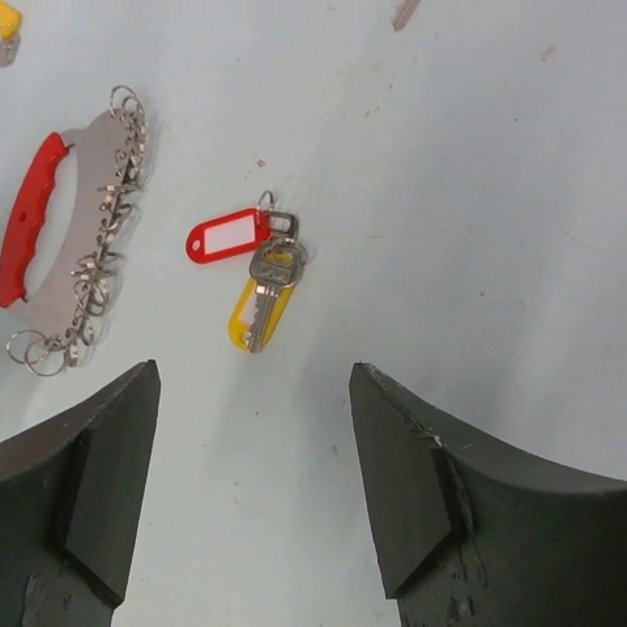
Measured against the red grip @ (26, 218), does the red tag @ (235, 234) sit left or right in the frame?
Right.

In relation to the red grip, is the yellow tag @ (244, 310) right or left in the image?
Right.

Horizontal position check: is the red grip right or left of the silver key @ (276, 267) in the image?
Left.

